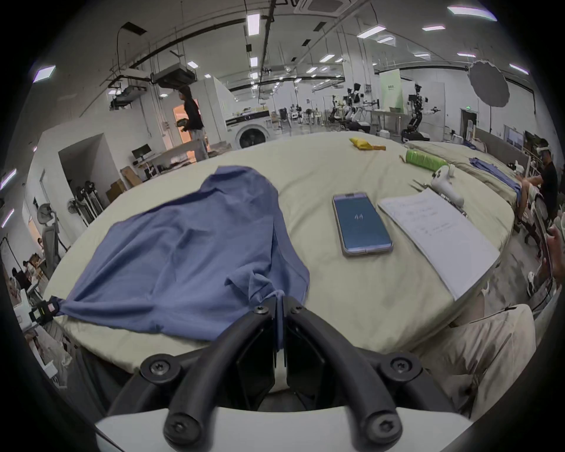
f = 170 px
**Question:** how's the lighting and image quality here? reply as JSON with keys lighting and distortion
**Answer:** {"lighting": "indoor overhead lights, somewhat dim", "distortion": "strong fisheye with dark corners"}

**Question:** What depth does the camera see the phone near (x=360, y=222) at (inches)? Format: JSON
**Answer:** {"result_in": 9.7}

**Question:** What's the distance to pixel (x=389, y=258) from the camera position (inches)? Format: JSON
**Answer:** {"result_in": 7.5}

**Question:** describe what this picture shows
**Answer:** A wide-angle view past a black gripper shows a blue garment, a phone and a sheet of paper on a pale cloth-covered surface, with a large workshop-like room behind.

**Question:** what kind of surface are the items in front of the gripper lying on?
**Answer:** A pale cloth-covered surface

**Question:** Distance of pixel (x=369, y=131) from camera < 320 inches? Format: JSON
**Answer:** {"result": true}

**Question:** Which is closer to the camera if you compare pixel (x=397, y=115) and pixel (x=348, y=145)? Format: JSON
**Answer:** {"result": "pixel (x=348, y=145)"}

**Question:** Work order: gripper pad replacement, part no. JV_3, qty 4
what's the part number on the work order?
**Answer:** JV_3

